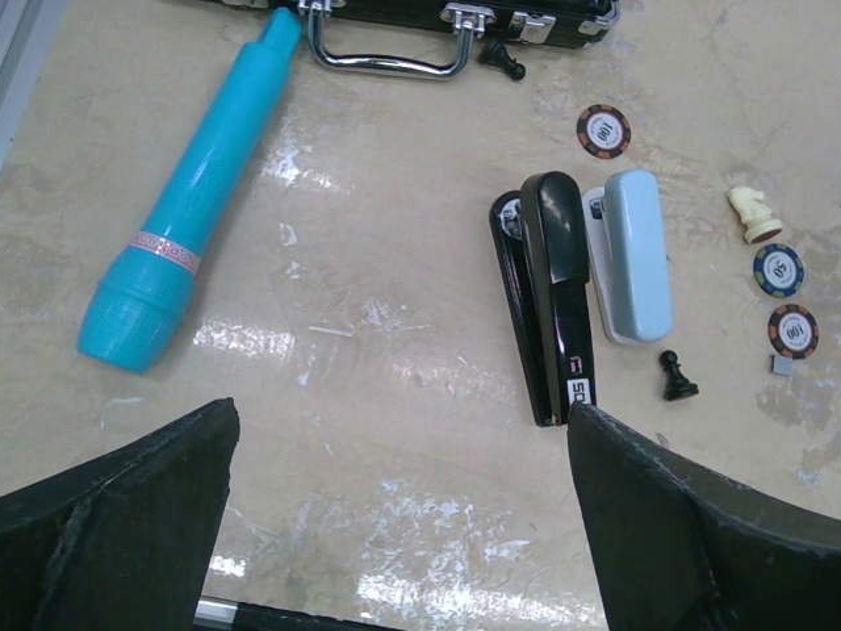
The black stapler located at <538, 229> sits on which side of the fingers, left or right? Right.
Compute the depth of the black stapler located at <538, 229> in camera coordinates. 30.9 cm.
